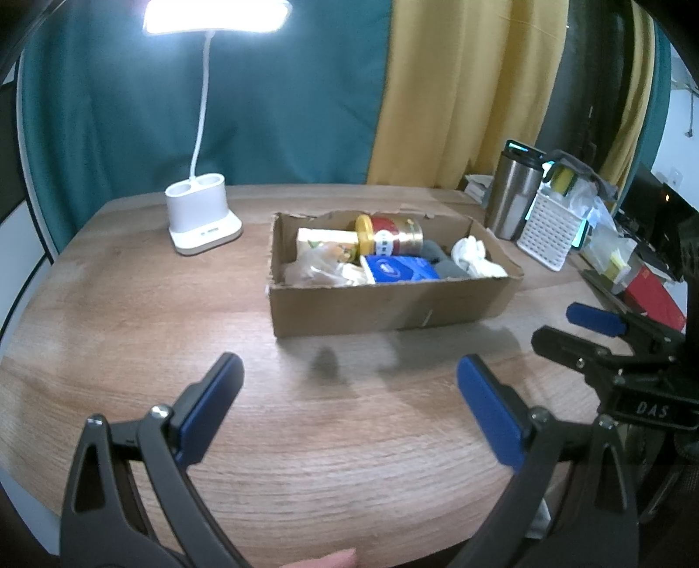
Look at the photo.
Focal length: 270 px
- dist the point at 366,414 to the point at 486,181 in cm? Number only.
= 59.0
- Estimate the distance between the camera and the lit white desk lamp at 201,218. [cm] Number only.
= 33.3
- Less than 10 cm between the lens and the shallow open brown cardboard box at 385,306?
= Nope.
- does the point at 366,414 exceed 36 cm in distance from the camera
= Nope.
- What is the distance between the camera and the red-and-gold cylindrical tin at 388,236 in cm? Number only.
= 26.4
